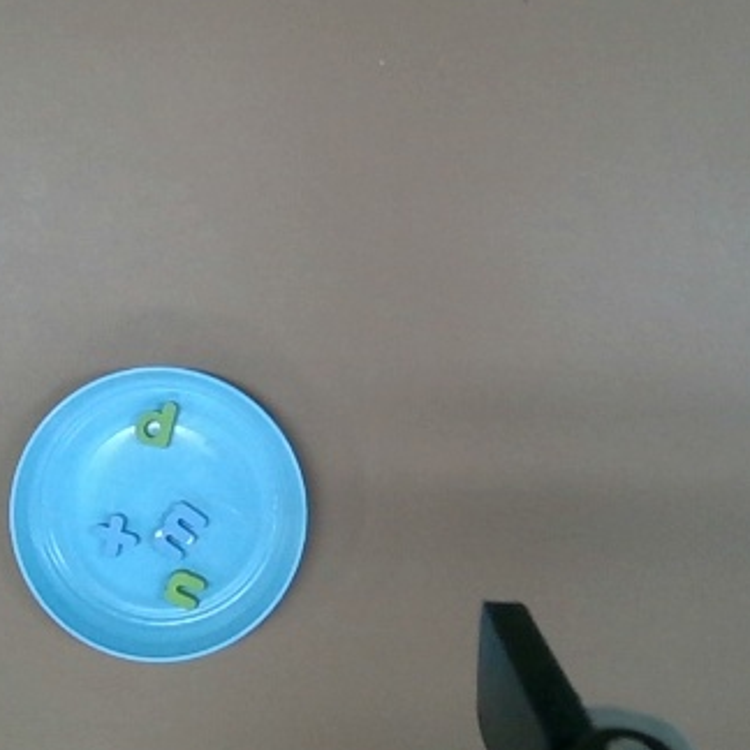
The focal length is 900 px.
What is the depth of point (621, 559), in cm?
63.1
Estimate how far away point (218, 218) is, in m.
0.63
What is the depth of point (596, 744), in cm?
10.8
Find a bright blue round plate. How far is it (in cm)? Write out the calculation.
Location: (158, 487)
Edges: (10, 515), (306, 515)
Apparent size = 306 - 10 = 296 px
Actual size ~ 20.0 cm
Depth = focal length * actual size / apparent size = 900 * 20.0 / 296 = 60.8 cm
